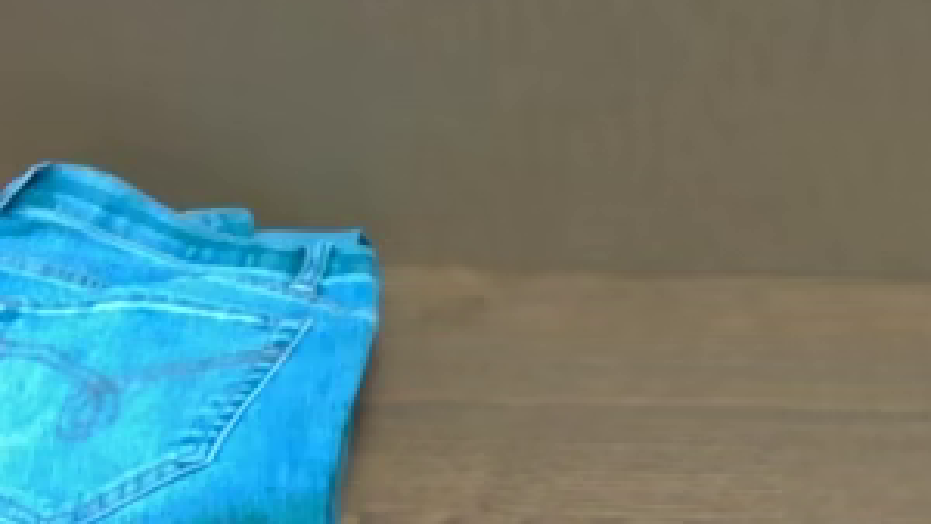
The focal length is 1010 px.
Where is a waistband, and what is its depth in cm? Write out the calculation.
Pixel: (91, 196)
Endpoints: (10, 184), (375, 271)
Span in pixels = sqrt((375 - 10)^2 + (271 - 184)^2) = 375 px
Real span ≈ 19.6 cm
Depth = focal length * real span / span in pixels = 1010 * 19.6 / 375 = 52.8 cm
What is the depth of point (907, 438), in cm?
46.5
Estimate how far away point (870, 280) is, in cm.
62.3
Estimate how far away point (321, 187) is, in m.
0.596
